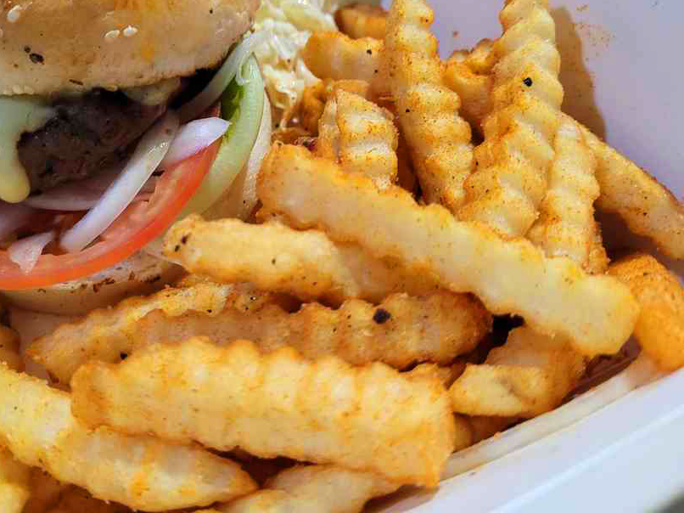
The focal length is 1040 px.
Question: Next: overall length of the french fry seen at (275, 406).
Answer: Roughly 6.6 cm.

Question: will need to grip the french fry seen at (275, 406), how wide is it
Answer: Looks like 1.9 cm.

